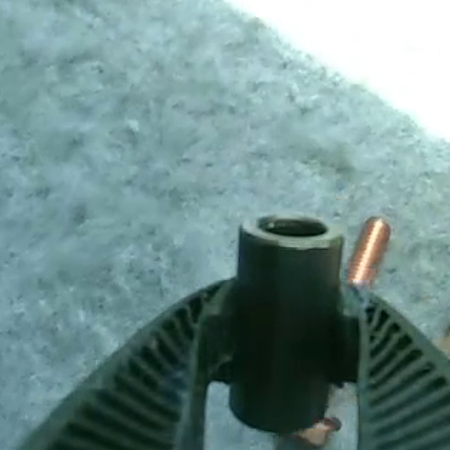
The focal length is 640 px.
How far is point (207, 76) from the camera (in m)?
0.233
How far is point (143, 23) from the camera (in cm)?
23.7
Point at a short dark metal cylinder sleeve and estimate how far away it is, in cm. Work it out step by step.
Pixel: (283, 297)
Edges: (278, 432), (288, 217)
Apparent span = sqrt((288 - 278)^2 + (432 - 217)^2) = 215 px
Physical span ≈ 4.0 cm
Distance = focal length * physical span / apparent span = 640 * 4.0 / 215 = 11.9 cm
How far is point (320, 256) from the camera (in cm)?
11.4
